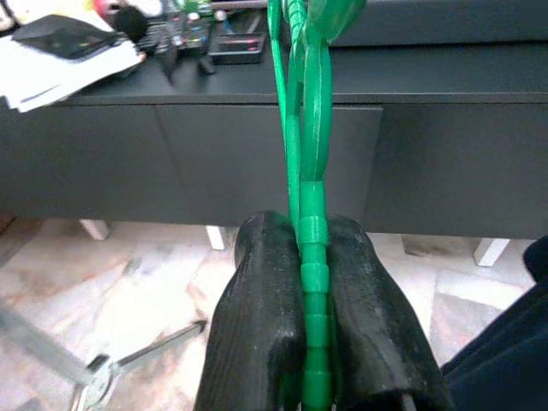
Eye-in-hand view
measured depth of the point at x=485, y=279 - 35 inches
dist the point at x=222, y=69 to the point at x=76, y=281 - 29 inches
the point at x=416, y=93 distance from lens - 20 inches
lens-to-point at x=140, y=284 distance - 38 inches
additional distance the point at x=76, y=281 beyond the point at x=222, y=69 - 14 inches
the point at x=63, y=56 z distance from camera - 23 inches
